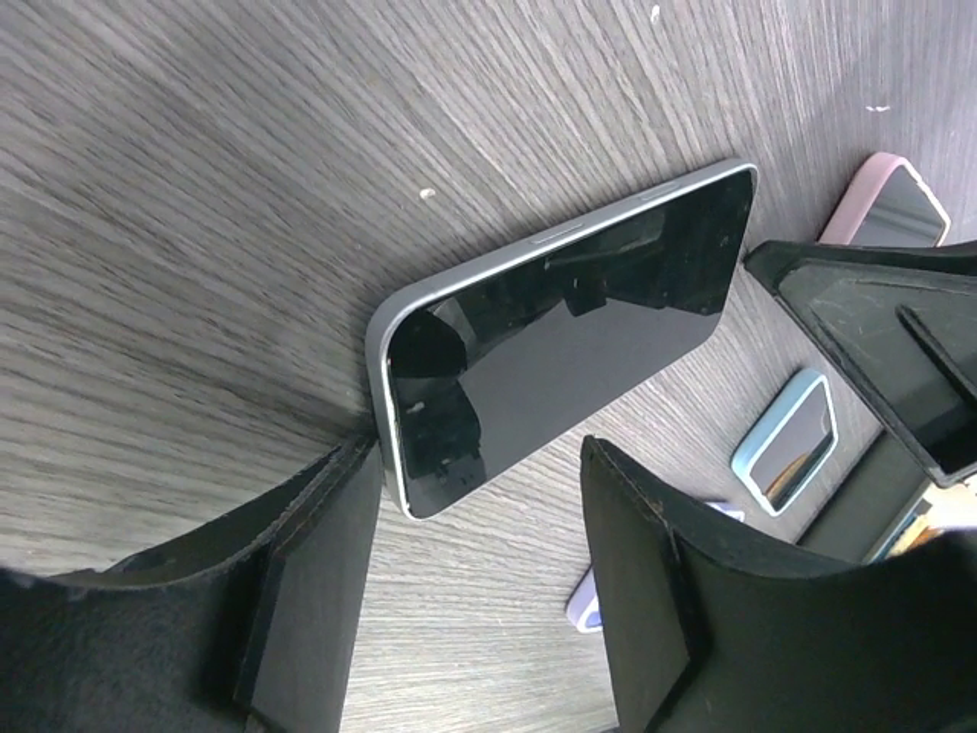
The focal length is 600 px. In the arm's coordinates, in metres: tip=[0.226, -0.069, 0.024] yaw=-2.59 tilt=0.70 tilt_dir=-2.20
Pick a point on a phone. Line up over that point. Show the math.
Phone: at (507, 347)
Where the gripper would land: (453, 423)
Error right in the image ~ 0.017 m
Error up in the image ~ 0.016 m
Image right, in the arm's axes = (cos(yaw), sin(yaw)) = (cos(-2.59), sin(-2.59)) = (-0.852, -0.524)
Image up, in the arm's axes = (-sin(yaw), cos(yaw)) = (0.524, -0.852)
Move = error right * image right + error up * image up = 0.017 * (-0.852, -0.524) + 0.016 * (0.524, -0.852) = (-0.006, -0.023) m
Goal = tip + move = (0.226, -0.069) + (-0.006, -0.023) = (0.220, -0.092) m
Length of the move = sqrt((-0.006)**2 + (-0.023)**2) = 0.024 m
Lined up before moving (within 0.02 m)? 0.024 >= 0.02, so no
